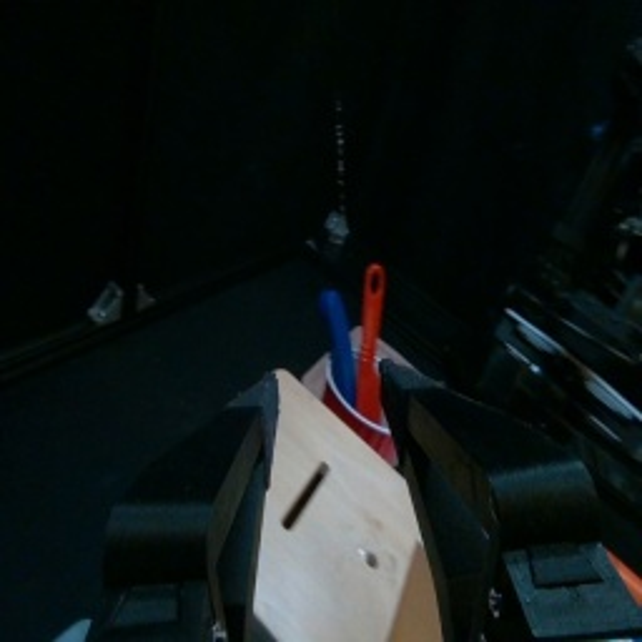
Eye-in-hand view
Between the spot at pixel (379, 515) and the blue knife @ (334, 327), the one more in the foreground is the spot at pixel (379, 515).
